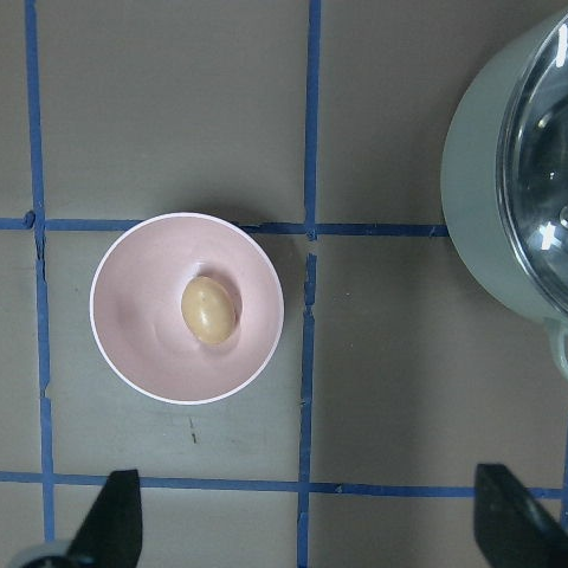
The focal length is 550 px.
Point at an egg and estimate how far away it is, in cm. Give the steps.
Position in the image: (208, 314)
Opposite edges: (185, 288), (231, 334)
Span in the image = sqrt((231 - 185)^2 + (334 - 288)^2) = 65 px
True span ≈ 5.4 cm
Depth = focal length * true span / span in the image = 550 * 5.4 / 65 = 45.7 cm
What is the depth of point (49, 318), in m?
0.496
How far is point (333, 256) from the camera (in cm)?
47.9
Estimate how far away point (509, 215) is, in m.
0.341
